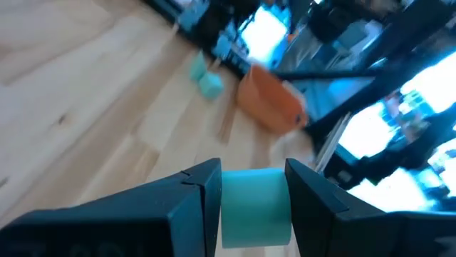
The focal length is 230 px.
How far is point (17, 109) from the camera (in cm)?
20.9
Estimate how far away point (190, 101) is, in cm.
37.4
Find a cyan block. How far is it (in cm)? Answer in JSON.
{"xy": [211, 84], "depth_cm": 39.1}
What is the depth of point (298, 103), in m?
0.521
